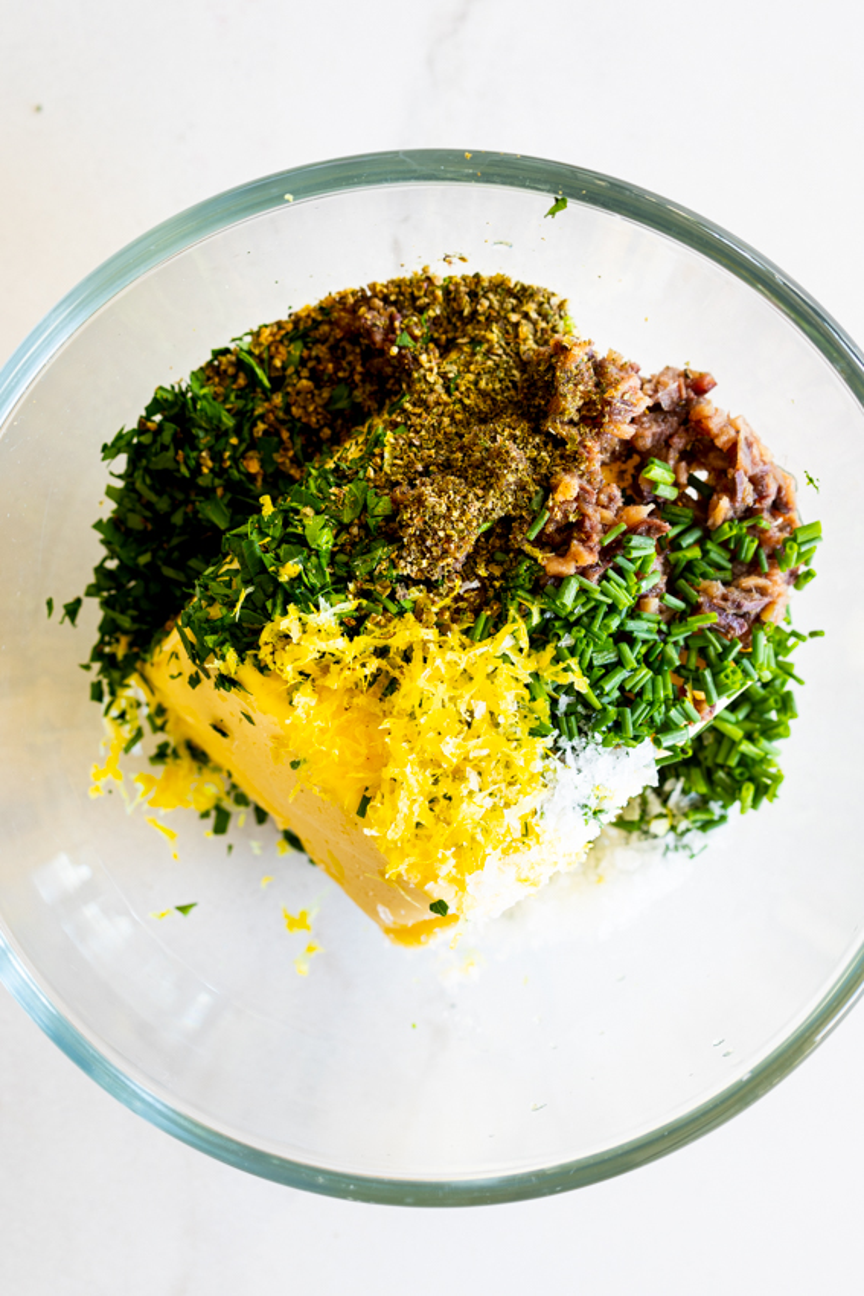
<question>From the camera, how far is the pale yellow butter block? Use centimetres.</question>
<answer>19.4</answer>
